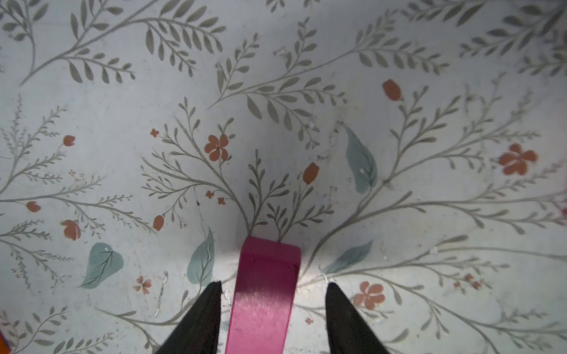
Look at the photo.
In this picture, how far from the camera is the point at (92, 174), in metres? 0.110 m.
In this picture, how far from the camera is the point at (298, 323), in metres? 0.119 m.
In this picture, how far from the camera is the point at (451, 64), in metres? 0.095 m.
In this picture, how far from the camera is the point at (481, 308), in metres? 0.113 m.
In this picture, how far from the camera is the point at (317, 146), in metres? 0.103 m.
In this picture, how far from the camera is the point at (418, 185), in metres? 0.104 m.
